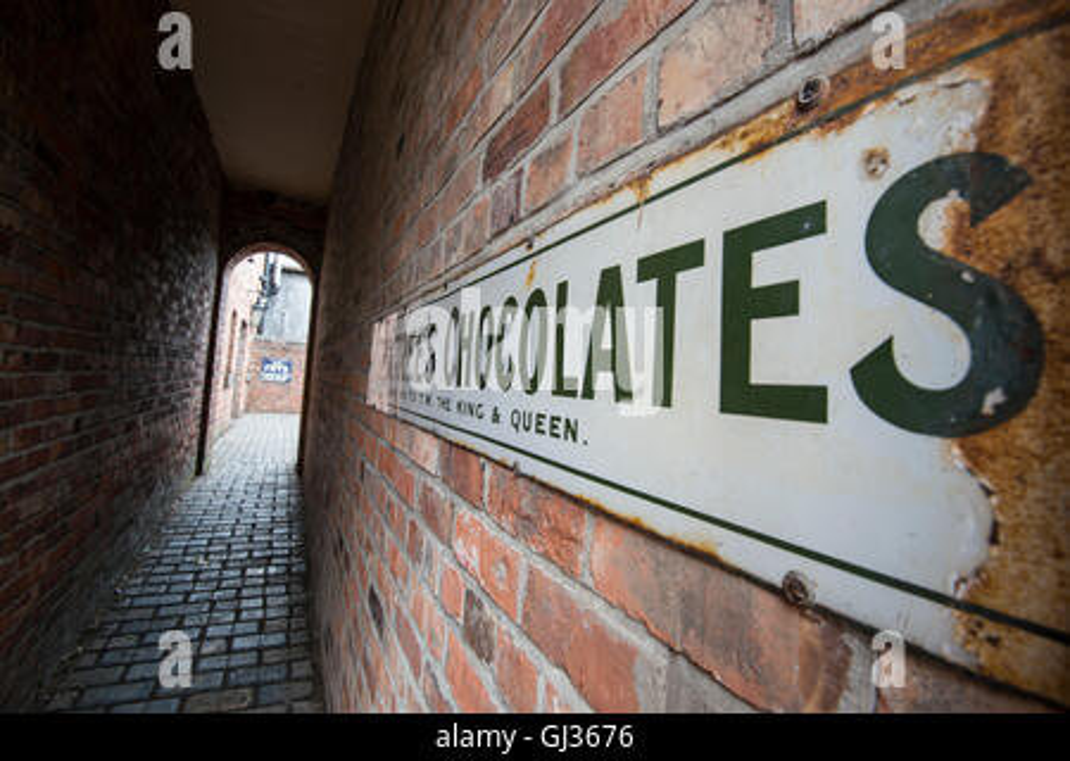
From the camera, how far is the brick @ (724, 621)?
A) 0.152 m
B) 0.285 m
B
